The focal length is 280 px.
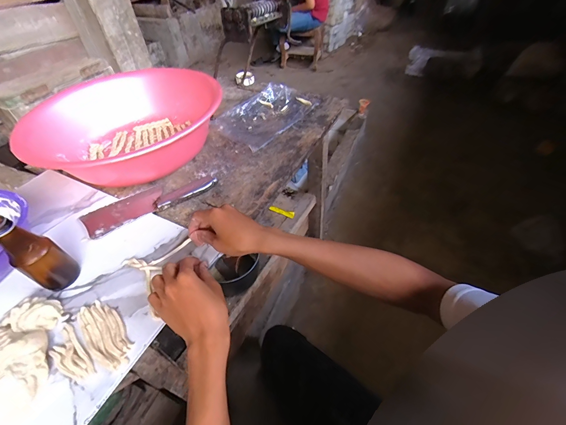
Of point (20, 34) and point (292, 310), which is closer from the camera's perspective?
point (292, 310)

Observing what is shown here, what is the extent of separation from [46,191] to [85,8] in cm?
149.4

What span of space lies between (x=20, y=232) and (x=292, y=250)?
1.183ft

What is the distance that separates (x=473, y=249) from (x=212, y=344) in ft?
5.18

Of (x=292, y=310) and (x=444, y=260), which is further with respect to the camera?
(x=444, y=260)

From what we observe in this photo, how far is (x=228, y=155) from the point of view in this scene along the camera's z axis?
2.151ft

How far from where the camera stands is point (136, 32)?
1668mm

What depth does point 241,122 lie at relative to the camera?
748 millimetres

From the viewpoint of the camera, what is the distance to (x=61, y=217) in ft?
1.75

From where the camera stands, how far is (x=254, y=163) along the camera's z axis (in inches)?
24.82

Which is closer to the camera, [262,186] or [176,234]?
[176,234]

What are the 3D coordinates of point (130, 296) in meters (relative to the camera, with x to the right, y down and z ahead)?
(-0.224, 0.123, 0.408)

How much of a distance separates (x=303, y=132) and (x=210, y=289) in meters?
0.50

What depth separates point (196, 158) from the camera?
25.93 inches

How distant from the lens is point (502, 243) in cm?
139.0

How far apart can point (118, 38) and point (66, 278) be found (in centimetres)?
172.9

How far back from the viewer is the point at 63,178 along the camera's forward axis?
2.025ft

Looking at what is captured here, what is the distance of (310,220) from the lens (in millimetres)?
1189

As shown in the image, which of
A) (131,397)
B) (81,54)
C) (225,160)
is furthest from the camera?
(81,54)

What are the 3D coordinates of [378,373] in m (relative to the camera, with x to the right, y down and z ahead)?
(0.378, 0.640, 1.104)

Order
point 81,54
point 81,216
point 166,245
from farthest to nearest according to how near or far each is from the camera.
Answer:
point 81,54 > point 81,216 > point 166,245

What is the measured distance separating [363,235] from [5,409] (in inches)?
62.53

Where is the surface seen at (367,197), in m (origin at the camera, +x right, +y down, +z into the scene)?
(0.529, -0.096, 1.739)
